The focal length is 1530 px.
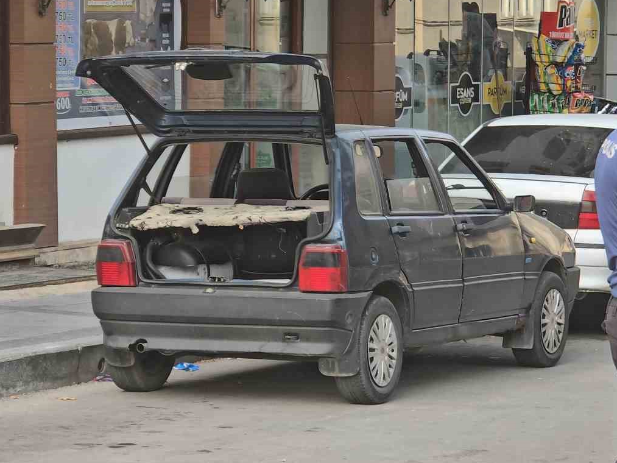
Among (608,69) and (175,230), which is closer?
(175,230)

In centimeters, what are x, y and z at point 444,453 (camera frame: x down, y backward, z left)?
(107, -742, -65)

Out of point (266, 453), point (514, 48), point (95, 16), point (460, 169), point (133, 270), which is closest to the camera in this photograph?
point (266, 453)

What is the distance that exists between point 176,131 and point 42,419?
1926 millimetres

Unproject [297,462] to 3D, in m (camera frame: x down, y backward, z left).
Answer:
(1.08, -7.20, 0.05)

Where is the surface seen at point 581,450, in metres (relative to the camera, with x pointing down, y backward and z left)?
(1.07, -7.55, -1.33)

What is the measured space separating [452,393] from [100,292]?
220 centimetres

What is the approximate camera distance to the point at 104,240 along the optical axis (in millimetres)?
8989

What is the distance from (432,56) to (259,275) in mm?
13010

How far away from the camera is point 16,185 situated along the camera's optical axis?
1407 centimetres

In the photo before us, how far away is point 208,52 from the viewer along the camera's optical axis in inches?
339

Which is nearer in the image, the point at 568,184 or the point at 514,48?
the point at 568,184

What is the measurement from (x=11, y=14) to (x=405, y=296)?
6515 millimetres

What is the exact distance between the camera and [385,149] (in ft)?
30.8

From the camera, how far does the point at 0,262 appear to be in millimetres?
13384

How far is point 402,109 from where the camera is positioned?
69.3 ft

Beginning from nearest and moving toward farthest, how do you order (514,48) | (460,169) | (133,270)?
(133,270) → (460,169) → (514,48)

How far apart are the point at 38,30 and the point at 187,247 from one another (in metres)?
5.79

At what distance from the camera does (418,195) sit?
9332 mm

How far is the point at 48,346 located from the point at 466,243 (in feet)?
8.89

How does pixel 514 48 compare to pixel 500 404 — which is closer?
pixel 500 404

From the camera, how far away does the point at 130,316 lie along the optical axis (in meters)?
8.71

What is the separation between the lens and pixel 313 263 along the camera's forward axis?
27.6ft
